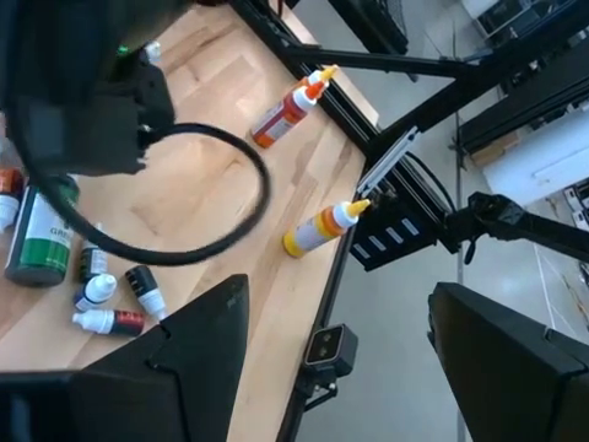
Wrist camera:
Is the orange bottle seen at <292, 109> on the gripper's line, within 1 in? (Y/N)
N
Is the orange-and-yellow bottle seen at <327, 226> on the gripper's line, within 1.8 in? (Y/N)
N
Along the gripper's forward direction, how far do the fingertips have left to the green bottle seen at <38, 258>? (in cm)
~13.8 cm
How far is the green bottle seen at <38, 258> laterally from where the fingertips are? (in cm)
Left 18.7 cm
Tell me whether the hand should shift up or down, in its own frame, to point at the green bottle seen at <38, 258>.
Down
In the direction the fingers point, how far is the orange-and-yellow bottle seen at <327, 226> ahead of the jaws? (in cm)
~31.8 cm
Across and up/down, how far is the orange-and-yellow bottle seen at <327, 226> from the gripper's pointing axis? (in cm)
Right 1.0 cm, down 9.5 cm
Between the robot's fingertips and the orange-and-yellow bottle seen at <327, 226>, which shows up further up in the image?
The orange-and-yellow bottle seen at <327, 226>
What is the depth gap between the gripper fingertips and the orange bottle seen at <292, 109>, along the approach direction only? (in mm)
~400 mm
